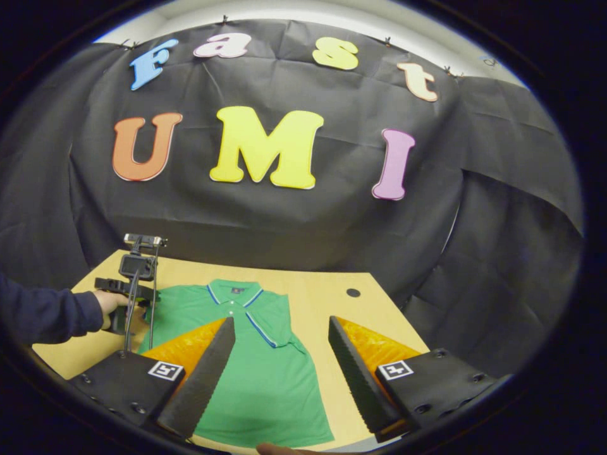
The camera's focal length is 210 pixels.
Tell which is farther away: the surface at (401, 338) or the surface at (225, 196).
The surface at (225, 196)
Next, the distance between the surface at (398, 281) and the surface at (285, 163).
80.1 centimetres
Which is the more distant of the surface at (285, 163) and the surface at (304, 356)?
The surface at (285, 163)
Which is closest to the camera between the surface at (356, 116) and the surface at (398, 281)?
The surface at (356, 116)
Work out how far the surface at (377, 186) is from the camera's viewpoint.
71.9 centimetres
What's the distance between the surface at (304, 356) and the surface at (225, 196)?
60.4 centimetres
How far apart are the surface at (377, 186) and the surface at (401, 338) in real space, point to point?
59.9 centimetres
